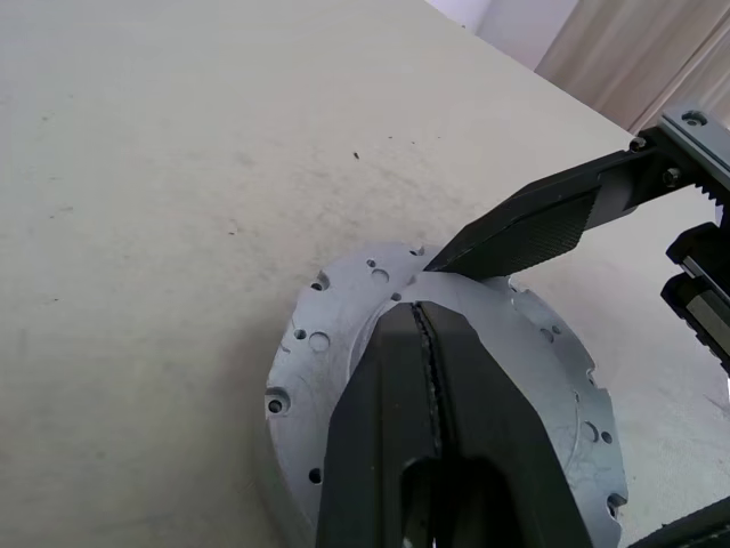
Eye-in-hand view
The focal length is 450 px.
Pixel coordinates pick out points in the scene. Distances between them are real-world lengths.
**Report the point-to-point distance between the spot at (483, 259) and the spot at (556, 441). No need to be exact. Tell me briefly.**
Close to 5 cm.

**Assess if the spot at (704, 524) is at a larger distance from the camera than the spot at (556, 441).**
no

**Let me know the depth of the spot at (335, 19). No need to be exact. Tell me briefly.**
Maybe 35 cm.

